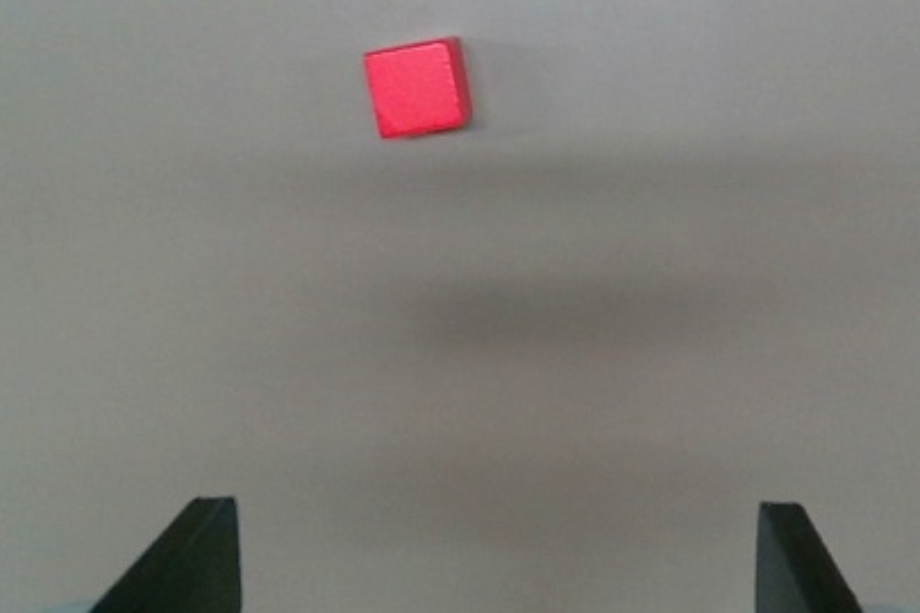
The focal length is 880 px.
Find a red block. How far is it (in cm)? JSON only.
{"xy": [416, 78], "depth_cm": 48.6}
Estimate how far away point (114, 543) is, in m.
0.610
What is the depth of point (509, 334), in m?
0.572
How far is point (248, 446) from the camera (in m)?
0.592
